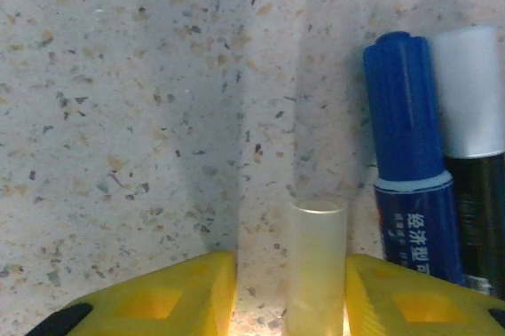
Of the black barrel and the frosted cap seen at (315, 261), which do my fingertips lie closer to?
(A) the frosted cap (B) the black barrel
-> A
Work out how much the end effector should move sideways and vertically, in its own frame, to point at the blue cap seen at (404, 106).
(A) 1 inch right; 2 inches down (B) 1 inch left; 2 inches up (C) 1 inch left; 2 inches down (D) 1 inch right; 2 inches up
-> D
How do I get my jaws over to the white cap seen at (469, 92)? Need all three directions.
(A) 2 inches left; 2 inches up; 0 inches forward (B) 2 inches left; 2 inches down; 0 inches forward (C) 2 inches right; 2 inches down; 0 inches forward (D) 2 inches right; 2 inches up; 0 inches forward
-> D
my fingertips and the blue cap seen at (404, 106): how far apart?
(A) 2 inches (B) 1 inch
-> A
